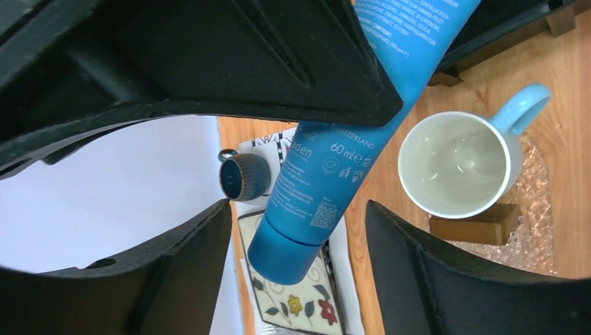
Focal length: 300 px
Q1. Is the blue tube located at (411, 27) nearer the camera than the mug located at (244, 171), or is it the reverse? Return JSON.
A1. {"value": "blue tube"}

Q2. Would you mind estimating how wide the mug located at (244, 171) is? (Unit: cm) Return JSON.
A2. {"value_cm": 9.4}

